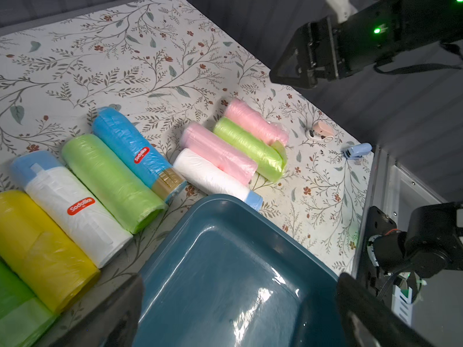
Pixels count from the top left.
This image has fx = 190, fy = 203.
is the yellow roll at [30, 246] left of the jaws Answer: Yep.
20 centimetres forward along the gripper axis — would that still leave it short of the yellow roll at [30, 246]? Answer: Nope.
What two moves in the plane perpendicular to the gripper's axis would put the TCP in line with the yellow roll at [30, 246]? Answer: Left: 20.7 centimetres and down: 6.0 centimetres.
